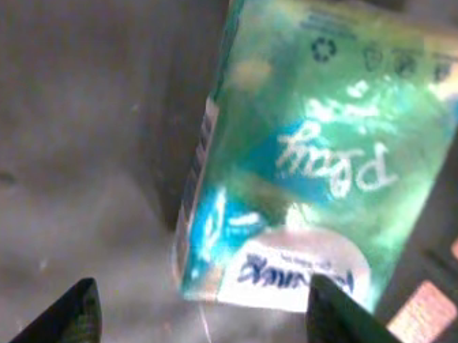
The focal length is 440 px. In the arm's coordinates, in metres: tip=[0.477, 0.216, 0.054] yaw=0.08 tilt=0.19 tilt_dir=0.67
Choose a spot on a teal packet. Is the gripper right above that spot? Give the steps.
Teal packet: at (323, 170)
Where the gripper would land: (198, 285)
Offset right in the image ≈ 0.025 m
Offset up in the image ≈ 0.028 m
Image right, in the arm's axes = (cos(yaw), sin(yaw)) = (cos(0.08), sin(0.08)) = (0.997, 0.080)
Image up, in the arm's axes = (-sin(yaw), cos(yaw)) = (-0.080, 0.997)
Move = offset right · image right + offset up · image up = 0.025 · (0.997, 0.080) + 0.028 · (-0.080, 0.997) = (0.023, 0.030) m
Target = tip + move = (0.477, 0.216) + (0.023, 0.030) = (0.500, 0.246) m
Length of the move = √(0.023² + 0.030²) = 0.038 m
Lined up (within 0.02 m)? 0.038 ≥ 0.02, so no
